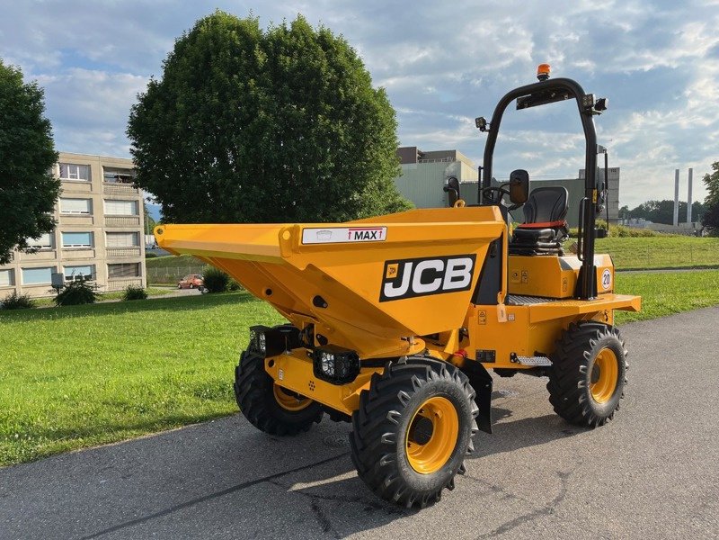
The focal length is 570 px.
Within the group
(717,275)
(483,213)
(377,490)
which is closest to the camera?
(377,490)

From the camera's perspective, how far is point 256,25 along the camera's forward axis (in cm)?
1758

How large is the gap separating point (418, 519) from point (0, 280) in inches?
1945

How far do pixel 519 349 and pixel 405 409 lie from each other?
1.69 meters

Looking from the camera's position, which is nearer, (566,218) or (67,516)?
(67,516)

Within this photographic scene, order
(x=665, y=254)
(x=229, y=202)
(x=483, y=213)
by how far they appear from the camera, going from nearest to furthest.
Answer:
(x=483, y=213)
(x=229, y=202)
(x=665, y=254)

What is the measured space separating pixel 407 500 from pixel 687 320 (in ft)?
30.8

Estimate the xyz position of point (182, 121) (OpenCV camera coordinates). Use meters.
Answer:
(-5.15, -4.34, 16.50)

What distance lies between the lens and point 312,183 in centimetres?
1675

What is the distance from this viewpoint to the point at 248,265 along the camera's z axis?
149 inches

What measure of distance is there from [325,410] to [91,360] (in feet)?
18.4

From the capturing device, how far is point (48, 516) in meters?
3.45

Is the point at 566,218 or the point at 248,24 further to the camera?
the point at 248,24

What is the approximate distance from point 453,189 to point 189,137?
12838mm

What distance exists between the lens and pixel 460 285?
3846mm

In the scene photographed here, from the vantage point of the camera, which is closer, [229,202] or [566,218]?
[566,218]

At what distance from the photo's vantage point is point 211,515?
11.3ft

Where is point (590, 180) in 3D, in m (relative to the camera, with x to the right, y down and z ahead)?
(2.02, -0.78, 4.96)

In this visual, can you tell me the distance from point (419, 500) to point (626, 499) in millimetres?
1341

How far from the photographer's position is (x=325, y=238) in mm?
2967

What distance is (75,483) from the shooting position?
3.87 metres

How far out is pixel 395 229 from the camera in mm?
3266

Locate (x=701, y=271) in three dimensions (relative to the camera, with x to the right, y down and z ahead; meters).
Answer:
(13.91, 0.05, 23.03)
